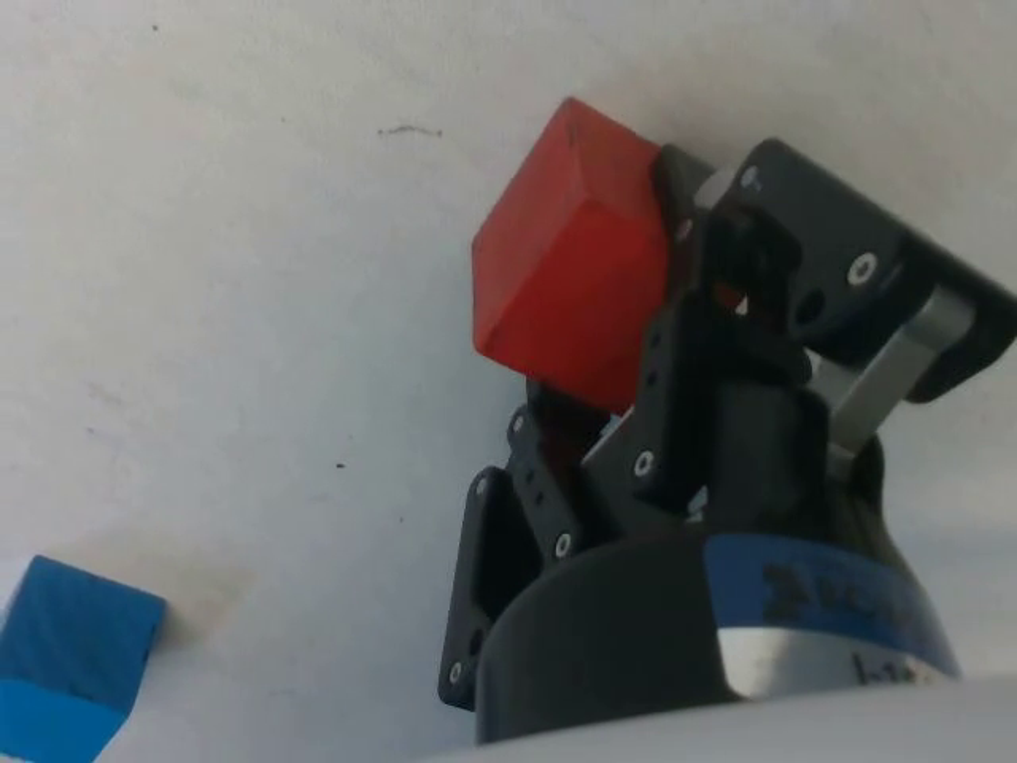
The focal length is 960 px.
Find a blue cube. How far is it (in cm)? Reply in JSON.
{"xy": [72, 655], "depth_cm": 33.1}
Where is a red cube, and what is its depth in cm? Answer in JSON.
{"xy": [564, 263], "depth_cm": 21.3}
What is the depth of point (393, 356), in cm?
29.4
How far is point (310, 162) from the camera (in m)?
0.251
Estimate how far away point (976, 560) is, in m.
0.368
